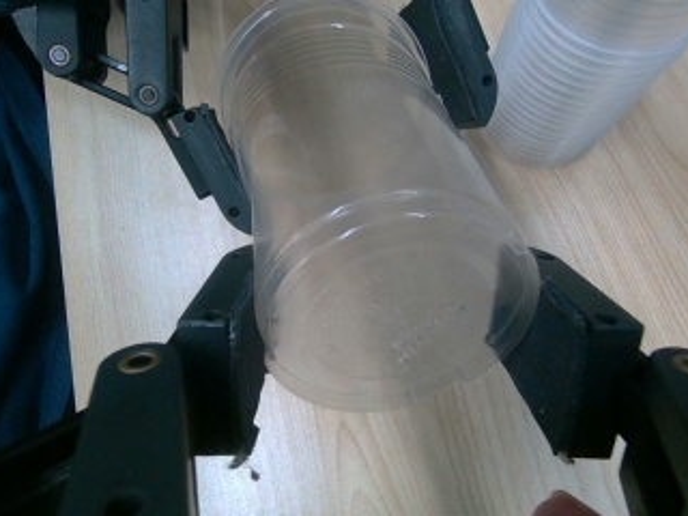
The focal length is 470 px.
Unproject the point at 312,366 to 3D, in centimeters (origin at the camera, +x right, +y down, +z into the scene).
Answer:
(-0.6, 2.0, 8.8)

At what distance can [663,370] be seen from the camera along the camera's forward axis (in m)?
0.068

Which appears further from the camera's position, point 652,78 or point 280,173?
point 652,78

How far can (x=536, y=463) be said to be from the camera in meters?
0.218

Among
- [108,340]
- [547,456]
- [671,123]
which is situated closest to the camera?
[547,456]

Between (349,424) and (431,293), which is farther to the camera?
(349,424)

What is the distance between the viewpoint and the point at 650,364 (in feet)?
0.233

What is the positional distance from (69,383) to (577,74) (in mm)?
315

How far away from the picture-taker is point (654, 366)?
70mm

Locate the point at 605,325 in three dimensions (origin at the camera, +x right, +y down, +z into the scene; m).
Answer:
(0.040, 0.011, 0.073)

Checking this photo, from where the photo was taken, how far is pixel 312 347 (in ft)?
0.281

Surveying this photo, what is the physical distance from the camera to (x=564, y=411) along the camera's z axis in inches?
3.12

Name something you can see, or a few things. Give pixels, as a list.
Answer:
- clear ribbed plastic cup (373, 246)

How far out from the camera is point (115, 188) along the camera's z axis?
263mm

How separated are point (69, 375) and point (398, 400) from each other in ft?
0.852

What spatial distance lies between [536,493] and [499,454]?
2.3 centimetres

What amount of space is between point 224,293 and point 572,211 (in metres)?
0.225

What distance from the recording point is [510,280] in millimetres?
84
